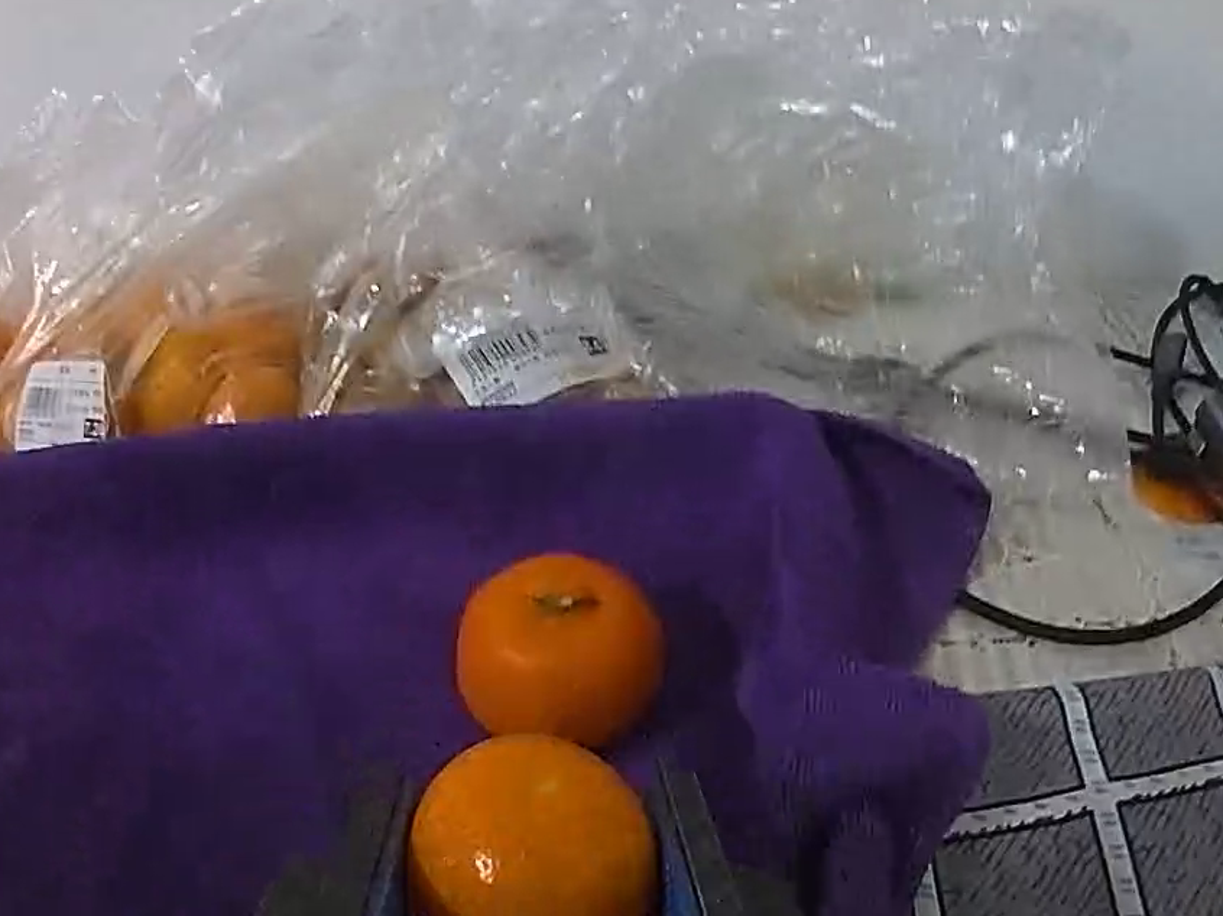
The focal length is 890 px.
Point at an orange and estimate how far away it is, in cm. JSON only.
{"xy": [534, 867], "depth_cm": 9.4}
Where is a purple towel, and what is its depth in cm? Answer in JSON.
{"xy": [156, 653], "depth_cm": 22.6}
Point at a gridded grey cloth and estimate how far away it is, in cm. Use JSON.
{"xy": [1145, 848], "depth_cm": 14.4}
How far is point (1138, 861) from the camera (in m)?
0.143
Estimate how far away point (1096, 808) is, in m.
0.154
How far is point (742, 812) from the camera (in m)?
0.163
